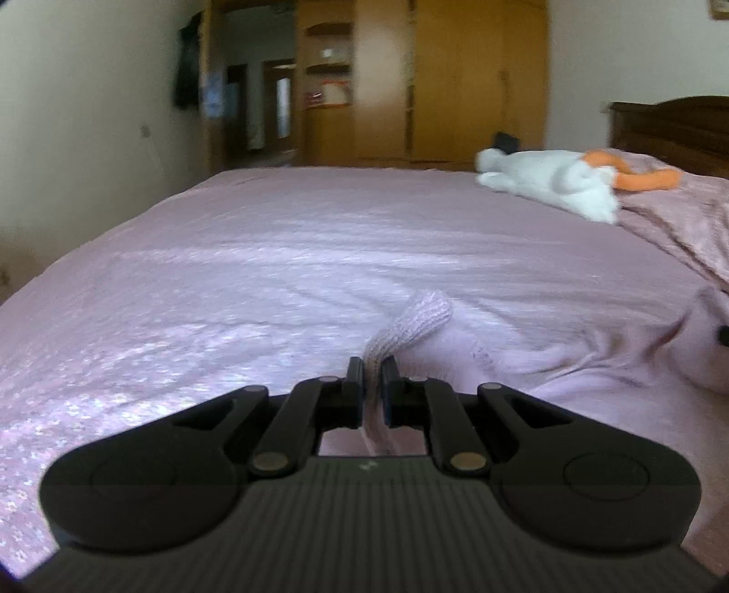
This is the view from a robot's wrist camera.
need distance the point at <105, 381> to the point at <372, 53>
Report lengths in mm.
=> It comes to 2592 millimeters.
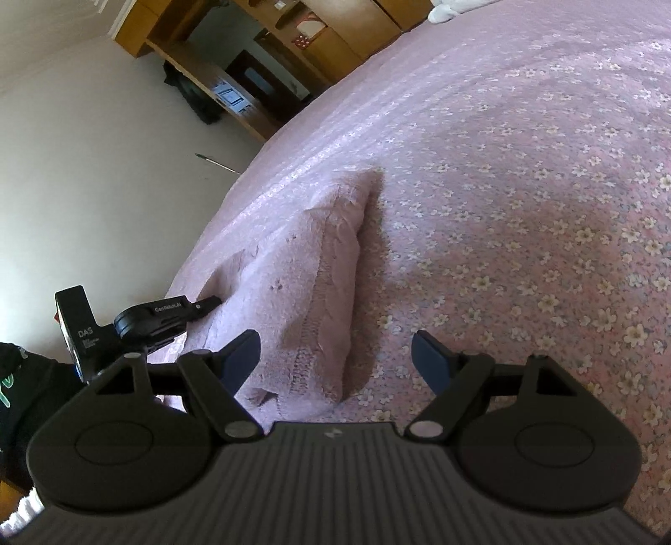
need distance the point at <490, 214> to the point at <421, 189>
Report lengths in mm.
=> It comes to 88 millimeters.
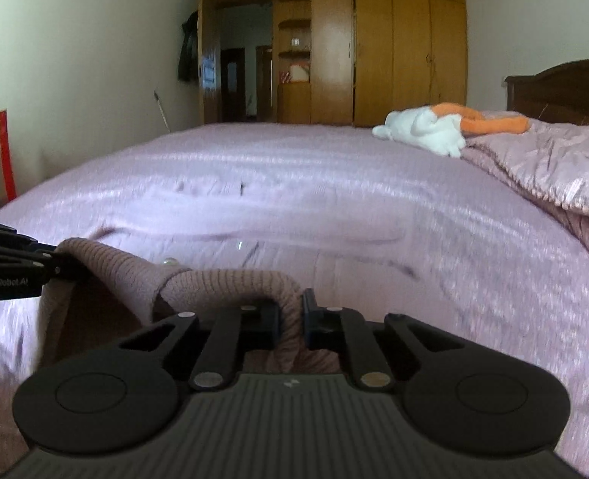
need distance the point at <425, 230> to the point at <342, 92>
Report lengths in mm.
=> It comes to 2526 millimeters.
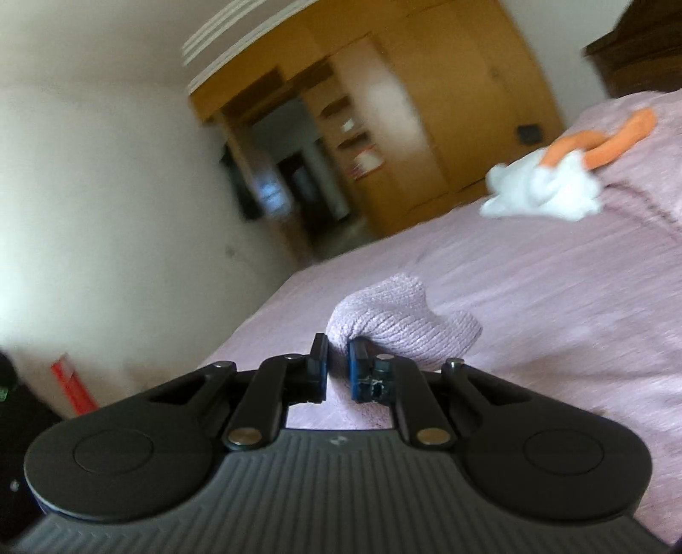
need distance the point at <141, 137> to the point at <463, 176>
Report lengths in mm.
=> It comes to 2651 millimeters.
